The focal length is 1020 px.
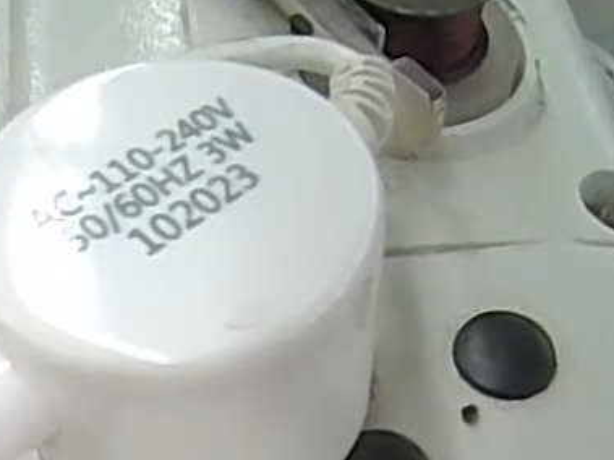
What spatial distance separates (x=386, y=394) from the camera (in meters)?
0.12

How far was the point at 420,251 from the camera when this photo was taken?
0.13 meters

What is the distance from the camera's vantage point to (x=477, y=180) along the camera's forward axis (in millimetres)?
145

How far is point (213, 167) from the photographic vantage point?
3.80 inches

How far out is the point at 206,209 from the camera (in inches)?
3.67

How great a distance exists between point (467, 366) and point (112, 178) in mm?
50

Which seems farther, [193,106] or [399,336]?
[399,336]

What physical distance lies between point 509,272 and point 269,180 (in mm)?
48

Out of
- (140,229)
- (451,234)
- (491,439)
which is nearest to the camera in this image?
(140,229)

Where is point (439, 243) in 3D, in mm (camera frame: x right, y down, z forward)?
(18, 2, 135)

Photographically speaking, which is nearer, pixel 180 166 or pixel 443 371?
pixel 180 166

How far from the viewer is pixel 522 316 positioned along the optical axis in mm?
126

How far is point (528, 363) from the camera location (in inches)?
4.78

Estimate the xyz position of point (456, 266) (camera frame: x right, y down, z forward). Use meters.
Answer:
(0.019, 0.005, 0.132)

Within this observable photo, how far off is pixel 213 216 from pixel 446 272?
0.05 m

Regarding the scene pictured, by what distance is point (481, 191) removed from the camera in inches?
5.64

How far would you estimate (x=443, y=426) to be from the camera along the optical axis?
11.6cm

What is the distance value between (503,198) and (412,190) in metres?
0.01

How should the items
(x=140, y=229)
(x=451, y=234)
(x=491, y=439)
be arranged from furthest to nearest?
(x=451, y=234)
(x=491, y=439)
(x=140, y=229)

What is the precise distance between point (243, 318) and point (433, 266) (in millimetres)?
51

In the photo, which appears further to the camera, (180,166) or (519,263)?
(519,263)

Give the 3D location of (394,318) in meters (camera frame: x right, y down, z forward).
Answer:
(0.011, 0.011, 0.126)
